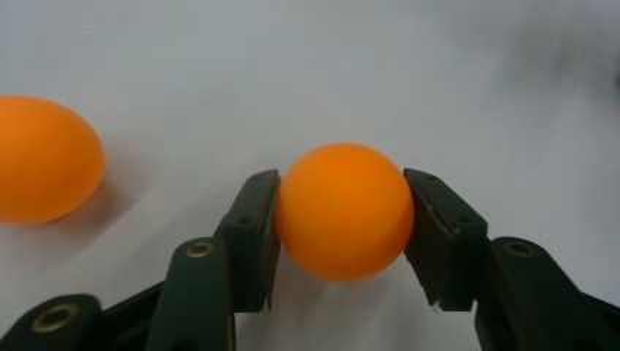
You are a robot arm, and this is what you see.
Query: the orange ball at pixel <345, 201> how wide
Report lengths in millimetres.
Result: About 36 millimetres, judging by the image.
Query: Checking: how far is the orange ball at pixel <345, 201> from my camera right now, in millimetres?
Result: I'd estimate 75 millimetres.
